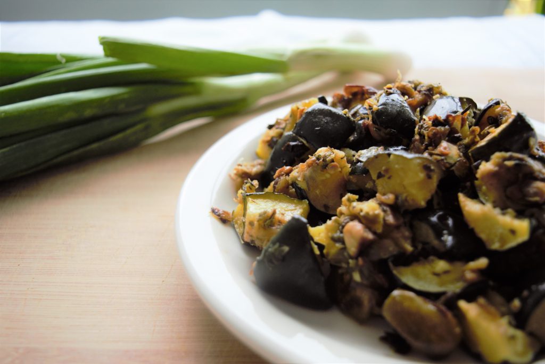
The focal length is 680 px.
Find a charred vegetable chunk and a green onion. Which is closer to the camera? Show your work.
Charred vegetable chunk: pixel (438, 274), depth ≈ 19.8 cm
Green onion: pixel (265, 61), depth ≈ 41.1 cm
Compare the depths: 19.8 < 41.1
Answer: charred vegetable chunk
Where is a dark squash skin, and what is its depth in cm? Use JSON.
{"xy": [292, 267], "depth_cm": 20.7}
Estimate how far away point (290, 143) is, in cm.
25.4
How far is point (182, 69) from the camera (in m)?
0.378
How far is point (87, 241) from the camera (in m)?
0.281
